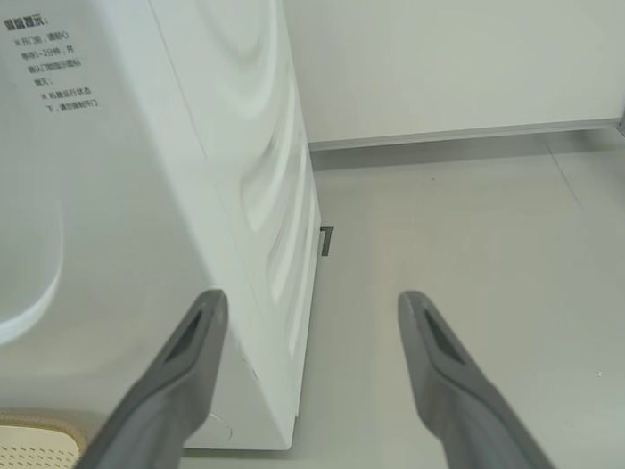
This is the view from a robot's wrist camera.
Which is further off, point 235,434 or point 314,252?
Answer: Point 314,252.
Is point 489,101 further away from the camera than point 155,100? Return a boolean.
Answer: True
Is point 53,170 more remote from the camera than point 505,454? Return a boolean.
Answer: True
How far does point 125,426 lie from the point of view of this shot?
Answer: Approximately 0.069 m.
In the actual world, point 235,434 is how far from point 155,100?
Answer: Approximately 0.372 m.
